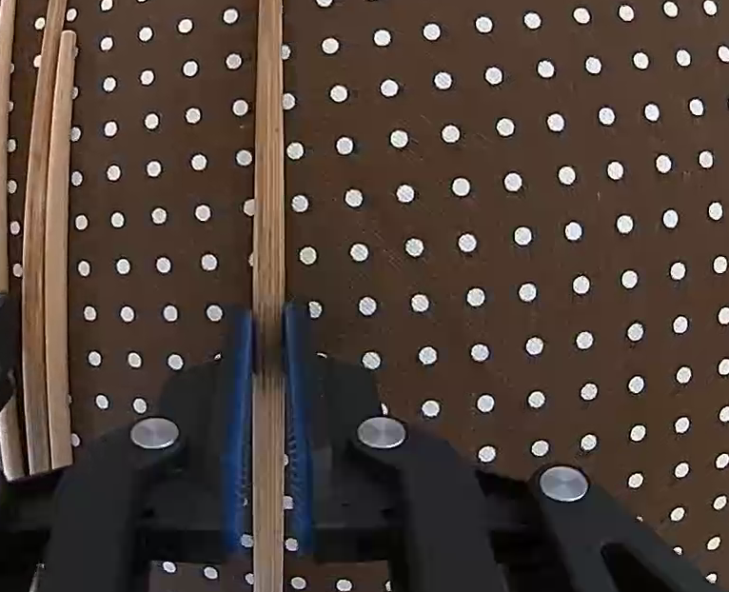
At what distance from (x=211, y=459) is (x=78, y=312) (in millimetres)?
75

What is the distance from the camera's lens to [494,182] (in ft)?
0.384

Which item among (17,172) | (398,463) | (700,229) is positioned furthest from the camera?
(17,172)

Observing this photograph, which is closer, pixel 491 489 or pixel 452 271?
pixel 491 489

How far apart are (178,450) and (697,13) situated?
0.439ft

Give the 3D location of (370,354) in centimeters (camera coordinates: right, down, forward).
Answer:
(0.1, 1.2, 12.4)

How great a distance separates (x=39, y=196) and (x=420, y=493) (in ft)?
0.381

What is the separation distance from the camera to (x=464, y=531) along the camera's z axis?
6.7cm

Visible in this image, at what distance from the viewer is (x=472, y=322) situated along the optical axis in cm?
12.0

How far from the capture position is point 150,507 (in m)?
0.072

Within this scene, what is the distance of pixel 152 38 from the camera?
125 mm

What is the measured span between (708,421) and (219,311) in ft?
0.375

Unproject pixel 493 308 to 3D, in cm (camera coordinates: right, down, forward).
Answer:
(2.7, 0.3, 12.0)

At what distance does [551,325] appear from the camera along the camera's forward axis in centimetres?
11.8

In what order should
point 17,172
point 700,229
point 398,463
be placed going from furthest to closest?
point 17,172 > point 700,229 > point 398,463

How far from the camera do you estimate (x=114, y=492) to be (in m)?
0.068

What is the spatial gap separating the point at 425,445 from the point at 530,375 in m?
0.045

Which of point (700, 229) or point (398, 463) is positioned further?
point (700, 229)

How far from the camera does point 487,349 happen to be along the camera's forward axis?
0.396 feet

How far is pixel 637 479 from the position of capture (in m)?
0.118

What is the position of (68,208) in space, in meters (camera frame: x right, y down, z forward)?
(-0.074, -0.020, 0.132)

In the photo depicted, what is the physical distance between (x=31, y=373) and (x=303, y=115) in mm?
91

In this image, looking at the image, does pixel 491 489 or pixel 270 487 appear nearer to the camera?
pixel 491 489
